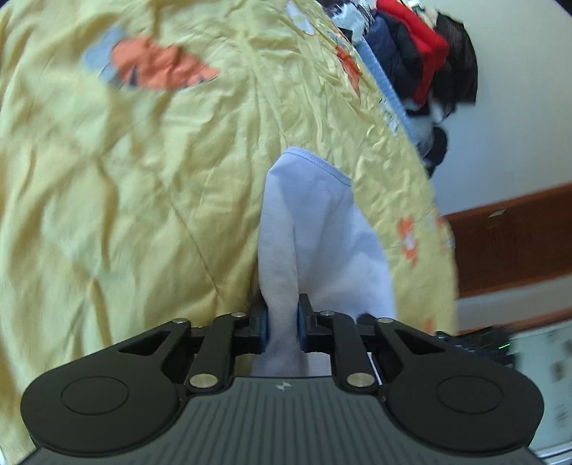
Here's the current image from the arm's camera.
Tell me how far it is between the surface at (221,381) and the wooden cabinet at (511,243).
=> Estimated: 261 cm.
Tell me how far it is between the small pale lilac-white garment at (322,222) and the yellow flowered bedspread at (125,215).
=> Estimated: 12 cm.
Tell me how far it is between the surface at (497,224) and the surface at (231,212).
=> Estimated: 244 cm.
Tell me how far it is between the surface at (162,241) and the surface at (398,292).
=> Estimated: 31 cm.
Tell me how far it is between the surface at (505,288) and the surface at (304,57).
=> Estimated: 277 cm.
